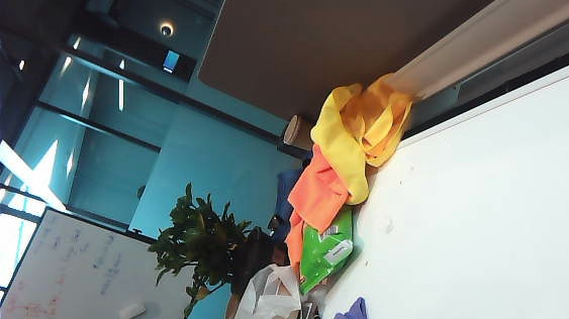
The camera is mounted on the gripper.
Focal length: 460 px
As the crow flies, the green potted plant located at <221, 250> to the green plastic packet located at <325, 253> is 272 mm.
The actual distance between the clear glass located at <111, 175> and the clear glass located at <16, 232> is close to 845 mm.
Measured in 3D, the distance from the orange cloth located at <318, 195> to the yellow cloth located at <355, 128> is 138 mm.
